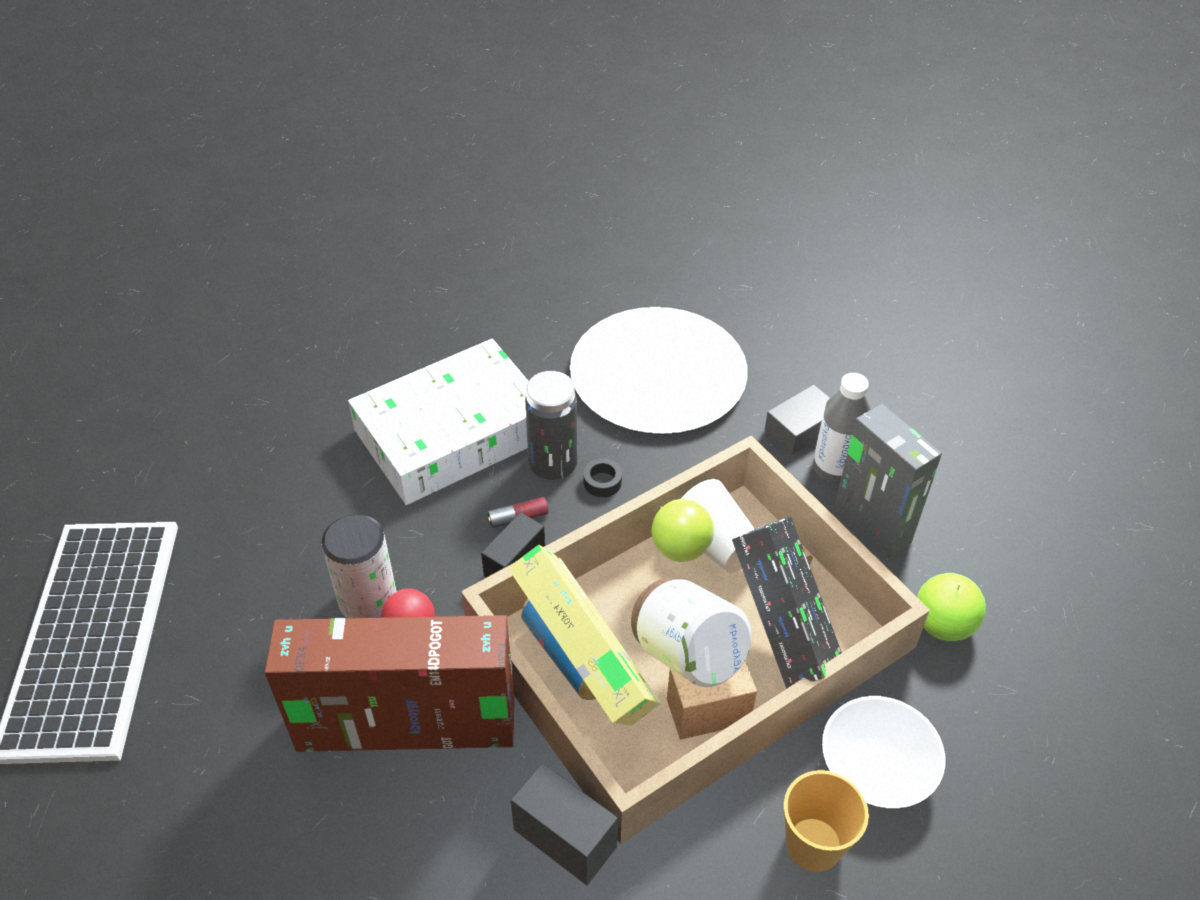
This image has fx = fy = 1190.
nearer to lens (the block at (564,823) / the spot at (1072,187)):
the block at (564,823)
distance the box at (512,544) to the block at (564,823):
0.35 m
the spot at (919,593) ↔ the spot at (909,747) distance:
0.18 m
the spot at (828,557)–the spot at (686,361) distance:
0.37 m
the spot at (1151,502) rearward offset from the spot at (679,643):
0.31 m
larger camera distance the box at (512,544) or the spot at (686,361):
the spot at (686,361)
